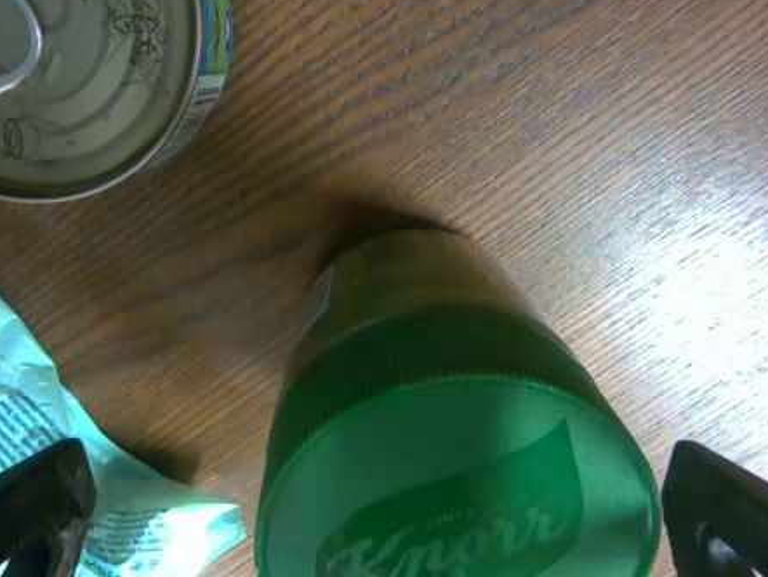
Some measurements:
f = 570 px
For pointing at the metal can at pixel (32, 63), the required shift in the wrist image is up.
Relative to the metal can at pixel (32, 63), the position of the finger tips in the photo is lower.
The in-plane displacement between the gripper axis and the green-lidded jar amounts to 1.2cm right and 0.8cm up.
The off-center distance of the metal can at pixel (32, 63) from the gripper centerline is 7.1cm left.
